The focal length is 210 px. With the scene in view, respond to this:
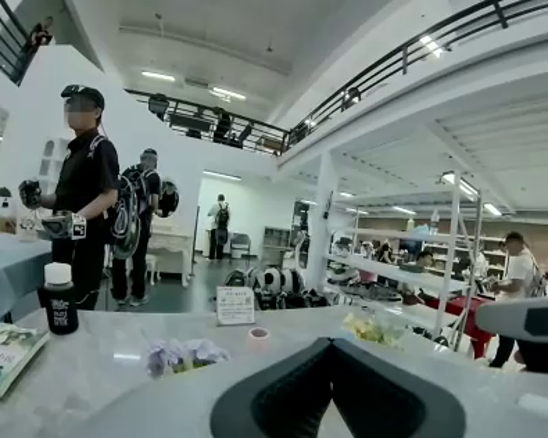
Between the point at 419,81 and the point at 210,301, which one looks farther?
the point at 210,301

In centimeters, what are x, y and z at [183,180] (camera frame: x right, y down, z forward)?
(-150.9, -63.4, 353.5)

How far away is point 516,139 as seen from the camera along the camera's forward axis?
1.511 metres

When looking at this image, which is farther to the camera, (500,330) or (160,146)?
(160,146)

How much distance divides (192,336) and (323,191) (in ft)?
9.758

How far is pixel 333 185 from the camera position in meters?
3.266

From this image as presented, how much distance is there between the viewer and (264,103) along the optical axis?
20.338ft

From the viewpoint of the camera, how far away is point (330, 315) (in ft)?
2.464

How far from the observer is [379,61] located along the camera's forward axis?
249.4cm

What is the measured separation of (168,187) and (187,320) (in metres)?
3.210

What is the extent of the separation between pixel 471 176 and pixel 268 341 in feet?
14.560

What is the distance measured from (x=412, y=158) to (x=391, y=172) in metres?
0.973

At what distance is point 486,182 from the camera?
266.1 cm

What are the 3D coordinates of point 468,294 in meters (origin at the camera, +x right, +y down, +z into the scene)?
(1.862, 0.741, 1.398)

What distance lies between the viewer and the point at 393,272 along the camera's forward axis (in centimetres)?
195.7

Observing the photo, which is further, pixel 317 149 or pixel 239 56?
pixel 239 56

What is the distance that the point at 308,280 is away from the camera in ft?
10.263

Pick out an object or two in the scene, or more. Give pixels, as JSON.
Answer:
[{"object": "purple flowers", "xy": [186, 355]}]
